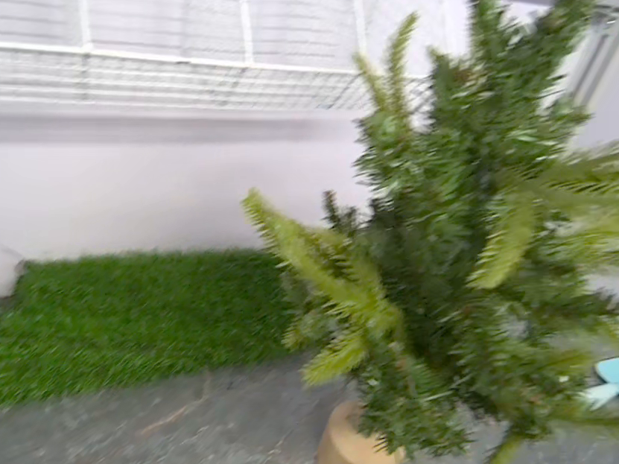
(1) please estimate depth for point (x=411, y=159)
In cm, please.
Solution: 30.2
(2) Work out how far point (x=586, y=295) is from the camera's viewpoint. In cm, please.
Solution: 30.0
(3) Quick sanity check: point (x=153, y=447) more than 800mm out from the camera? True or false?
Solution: false
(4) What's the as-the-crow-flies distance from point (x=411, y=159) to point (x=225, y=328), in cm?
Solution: 32.3
